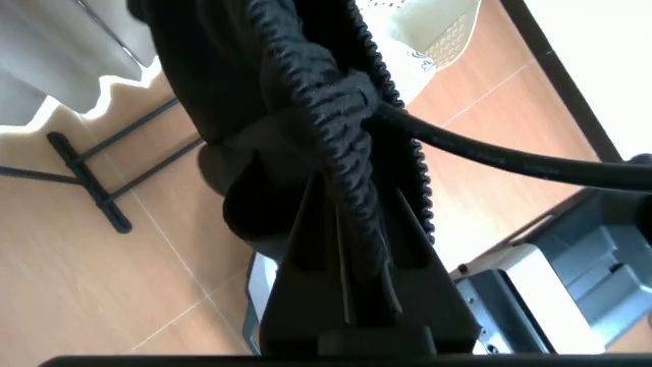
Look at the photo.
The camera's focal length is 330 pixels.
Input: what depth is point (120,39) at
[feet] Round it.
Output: roughly 3 ft
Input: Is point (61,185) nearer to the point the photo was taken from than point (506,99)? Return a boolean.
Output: true
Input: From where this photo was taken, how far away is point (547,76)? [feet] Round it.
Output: roughly 4 ft
